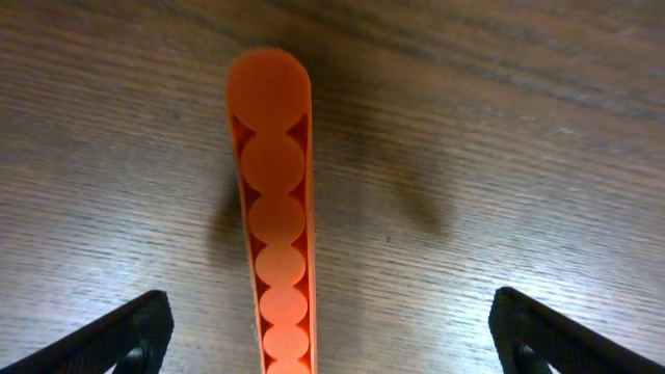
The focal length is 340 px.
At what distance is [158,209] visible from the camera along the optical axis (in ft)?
0.342

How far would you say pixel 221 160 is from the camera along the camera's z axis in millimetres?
100

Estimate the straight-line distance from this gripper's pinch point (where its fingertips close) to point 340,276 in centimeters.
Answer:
1.9

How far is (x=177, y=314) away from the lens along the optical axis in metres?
0.117

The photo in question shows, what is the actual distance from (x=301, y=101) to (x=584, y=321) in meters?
0.129

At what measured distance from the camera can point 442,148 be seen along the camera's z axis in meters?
0.100

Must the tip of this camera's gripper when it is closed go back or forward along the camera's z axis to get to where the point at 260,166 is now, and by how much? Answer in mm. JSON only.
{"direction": "back", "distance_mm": 20}

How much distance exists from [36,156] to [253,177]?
7.3 centimetres

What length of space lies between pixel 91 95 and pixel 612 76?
0.146 metres

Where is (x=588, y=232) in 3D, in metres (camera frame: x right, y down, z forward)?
(0.084, 0.015, 0.110)

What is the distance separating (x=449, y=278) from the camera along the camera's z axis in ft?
0.376

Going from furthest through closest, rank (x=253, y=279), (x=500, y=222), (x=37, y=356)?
(x=500, y=222)
(x=253, y=279)
(x=37, y=356)

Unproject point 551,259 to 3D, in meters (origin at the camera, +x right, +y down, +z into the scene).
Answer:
(0.073, 0.024, 0.113)

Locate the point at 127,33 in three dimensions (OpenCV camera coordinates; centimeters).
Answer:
(-5.4, -4.1, 8.8)

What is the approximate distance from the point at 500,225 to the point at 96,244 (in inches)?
5.14

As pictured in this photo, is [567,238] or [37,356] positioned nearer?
[37,356]

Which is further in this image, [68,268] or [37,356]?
[68,268]

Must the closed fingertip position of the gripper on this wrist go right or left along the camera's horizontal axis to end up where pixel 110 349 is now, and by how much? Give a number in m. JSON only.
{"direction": "left", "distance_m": 0.046}

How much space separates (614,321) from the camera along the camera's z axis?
12.2 centimetres

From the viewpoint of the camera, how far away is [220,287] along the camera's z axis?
0.114 meters

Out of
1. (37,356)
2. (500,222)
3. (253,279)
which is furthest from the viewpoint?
(500,222)

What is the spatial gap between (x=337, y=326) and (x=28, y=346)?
11.1 centimetres

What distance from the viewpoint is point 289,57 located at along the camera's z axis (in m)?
0.069

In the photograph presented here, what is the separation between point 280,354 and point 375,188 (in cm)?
5.5

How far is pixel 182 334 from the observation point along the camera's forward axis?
12.0 centimetres

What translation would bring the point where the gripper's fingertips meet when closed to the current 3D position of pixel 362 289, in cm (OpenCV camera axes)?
(1.1, 0.1, 2.0)

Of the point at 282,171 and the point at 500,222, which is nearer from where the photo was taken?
the point at 282,171
